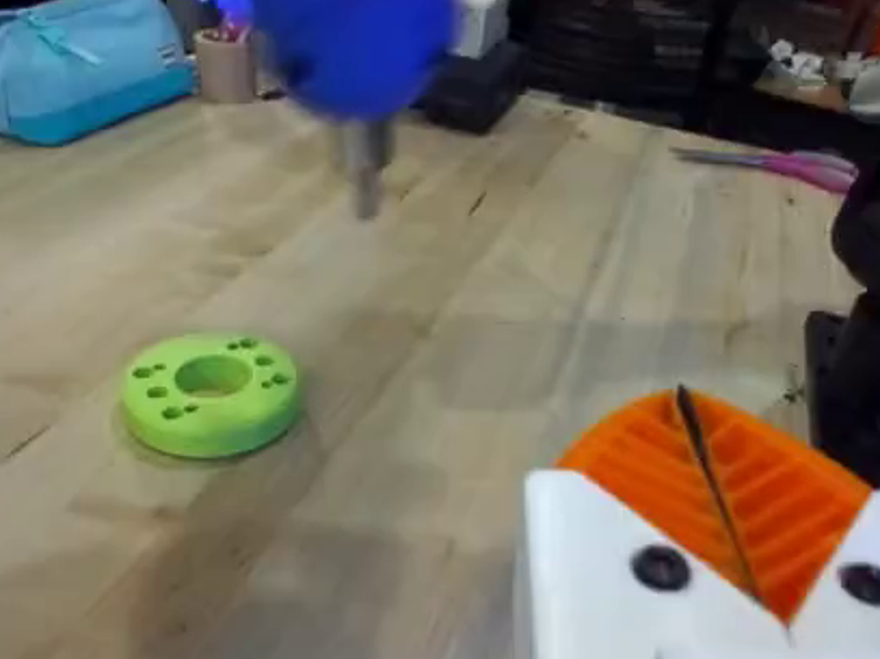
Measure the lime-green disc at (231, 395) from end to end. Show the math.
Actual size ≈ 8.9 cm
Edge pixels: (122, 395), (299, 395)
Size in the image = 299 − 122 = 177 px
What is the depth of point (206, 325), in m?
0.51
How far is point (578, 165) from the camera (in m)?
0.82
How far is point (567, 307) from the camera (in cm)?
58.3
